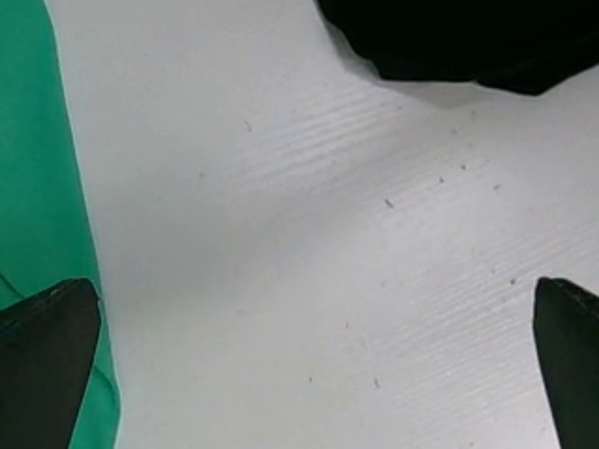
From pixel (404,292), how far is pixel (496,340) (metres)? 0.051 m.
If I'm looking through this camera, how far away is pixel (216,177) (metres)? 0.364 m.
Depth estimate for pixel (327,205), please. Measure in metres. 0.364 m.
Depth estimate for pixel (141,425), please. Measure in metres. 0.342 m.
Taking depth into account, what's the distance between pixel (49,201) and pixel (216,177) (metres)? 0.079 m.
